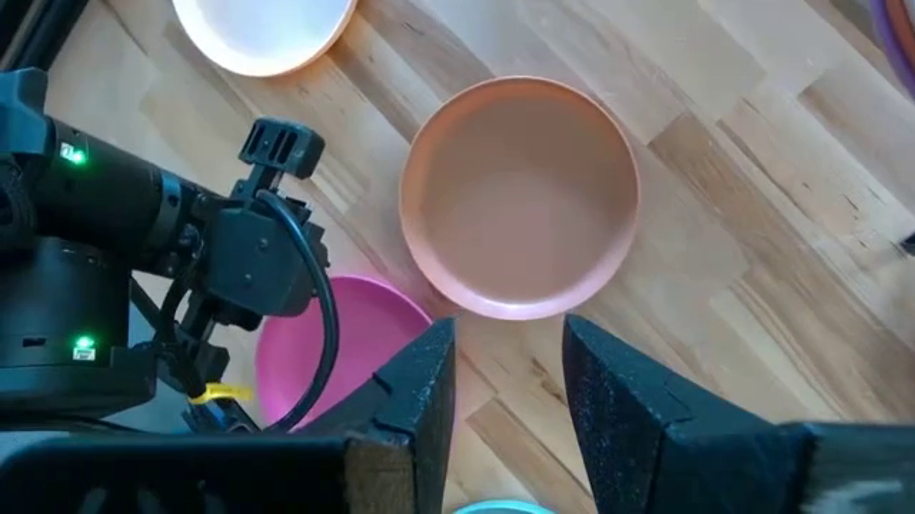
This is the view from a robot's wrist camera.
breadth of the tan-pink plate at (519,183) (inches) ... 7.3
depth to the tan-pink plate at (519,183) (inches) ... 14.6
